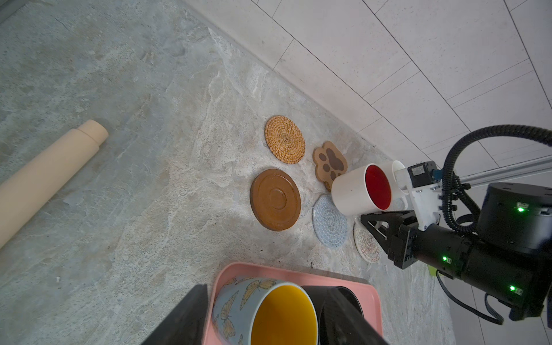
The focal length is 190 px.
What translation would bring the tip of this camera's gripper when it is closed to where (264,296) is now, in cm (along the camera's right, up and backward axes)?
(-0.1, -5.2, -9.5)

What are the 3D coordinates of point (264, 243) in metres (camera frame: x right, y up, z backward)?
(-0.005, -0.098, -0.336)

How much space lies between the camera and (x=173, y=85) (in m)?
0.327

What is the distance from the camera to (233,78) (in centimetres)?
40.1

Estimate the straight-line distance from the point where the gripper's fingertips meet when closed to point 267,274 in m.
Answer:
0.239

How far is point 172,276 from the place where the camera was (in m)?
0.254

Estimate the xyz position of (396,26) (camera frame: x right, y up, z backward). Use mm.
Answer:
(260, 294, -387)

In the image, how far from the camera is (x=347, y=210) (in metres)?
0.398

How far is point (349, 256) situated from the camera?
0.437m

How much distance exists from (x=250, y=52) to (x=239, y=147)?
10.41 inches

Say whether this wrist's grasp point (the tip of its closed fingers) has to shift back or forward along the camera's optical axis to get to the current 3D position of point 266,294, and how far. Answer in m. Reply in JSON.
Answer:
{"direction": "forward", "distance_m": 0.096}

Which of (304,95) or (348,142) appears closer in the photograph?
(304,95)

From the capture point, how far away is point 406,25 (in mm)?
383

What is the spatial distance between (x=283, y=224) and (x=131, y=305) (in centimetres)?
23.8

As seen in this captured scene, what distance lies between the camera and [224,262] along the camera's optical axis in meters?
0.293

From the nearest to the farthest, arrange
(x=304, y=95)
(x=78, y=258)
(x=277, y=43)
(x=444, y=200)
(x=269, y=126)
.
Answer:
1. (x=78, y=258)
2. (x=444, y=200)
3. (x=269, y=126)
4. (x=277, y=43)
5. (x=304, y=95)

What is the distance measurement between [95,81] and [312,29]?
407mm

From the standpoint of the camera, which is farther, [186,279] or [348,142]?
[348,142]

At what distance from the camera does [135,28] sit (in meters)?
0.320

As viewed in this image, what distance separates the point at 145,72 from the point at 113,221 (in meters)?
0.222

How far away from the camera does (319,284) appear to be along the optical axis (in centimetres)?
37.0

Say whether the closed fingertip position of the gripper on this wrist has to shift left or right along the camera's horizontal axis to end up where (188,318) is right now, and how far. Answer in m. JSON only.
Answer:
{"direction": "left", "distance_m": 0.028}

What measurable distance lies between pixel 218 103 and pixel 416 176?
35.2 cm

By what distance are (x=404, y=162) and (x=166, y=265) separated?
816mm

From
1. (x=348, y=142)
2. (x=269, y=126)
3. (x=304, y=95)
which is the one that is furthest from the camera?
(x=348, y=142)

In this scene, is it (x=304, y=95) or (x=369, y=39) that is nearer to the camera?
(x=369, y=39)

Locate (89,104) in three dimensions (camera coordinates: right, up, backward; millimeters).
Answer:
(-236, 98, -257)
